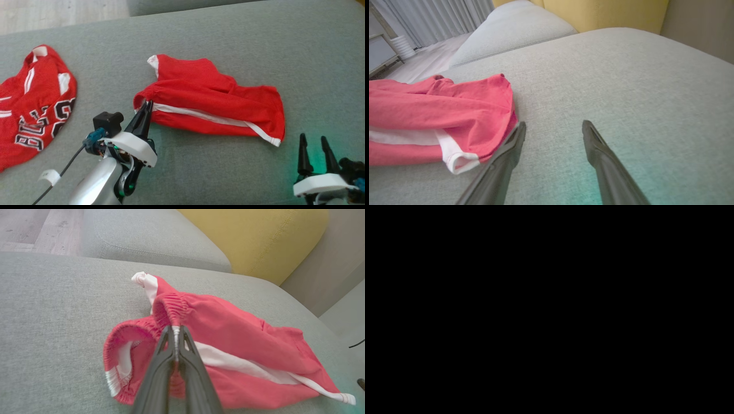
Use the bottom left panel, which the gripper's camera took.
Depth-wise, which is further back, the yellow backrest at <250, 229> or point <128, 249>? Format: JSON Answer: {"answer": "yellow backrest at <250, 229>"}
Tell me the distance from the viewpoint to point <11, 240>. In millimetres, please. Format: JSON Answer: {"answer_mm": 792}
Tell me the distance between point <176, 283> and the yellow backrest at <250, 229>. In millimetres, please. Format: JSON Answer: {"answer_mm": 559}
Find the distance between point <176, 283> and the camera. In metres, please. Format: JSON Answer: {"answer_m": 0.32}
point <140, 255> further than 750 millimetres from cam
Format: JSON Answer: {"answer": false}
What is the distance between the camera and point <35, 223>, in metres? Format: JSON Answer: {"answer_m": 1.00}
